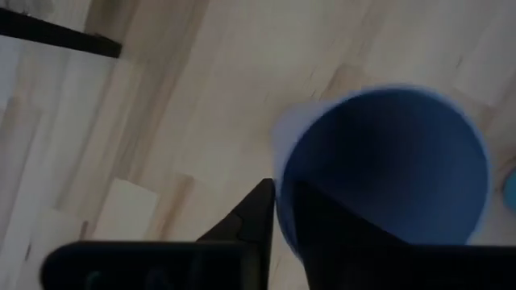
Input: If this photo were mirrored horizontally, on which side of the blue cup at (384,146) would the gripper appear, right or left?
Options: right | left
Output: right
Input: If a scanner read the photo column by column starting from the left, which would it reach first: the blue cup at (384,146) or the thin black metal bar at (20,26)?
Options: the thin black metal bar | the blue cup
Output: the thin black metal bar
